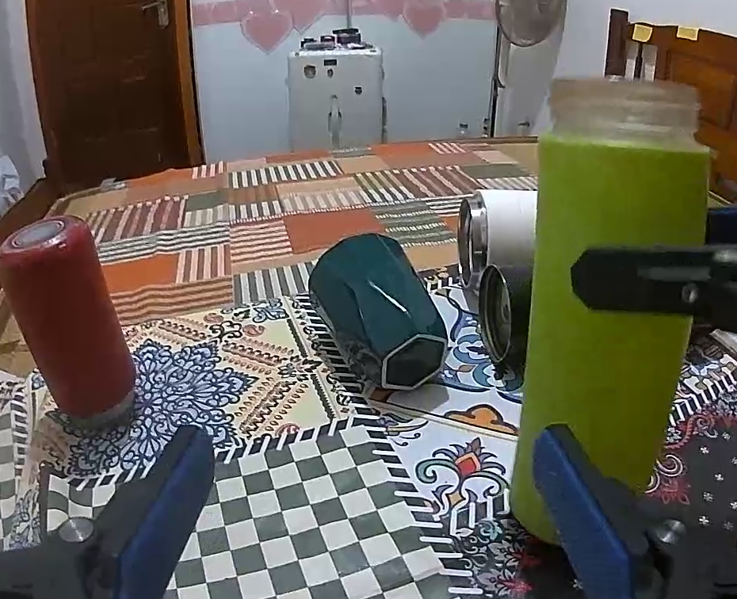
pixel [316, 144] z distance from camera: 1810mm
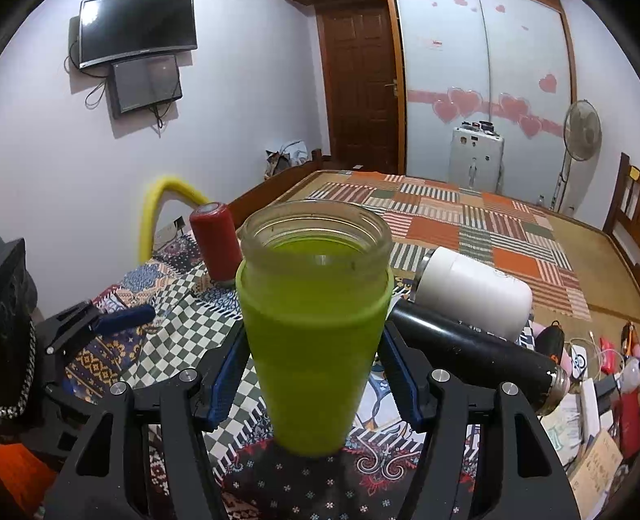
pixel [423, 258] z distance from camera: 265mm
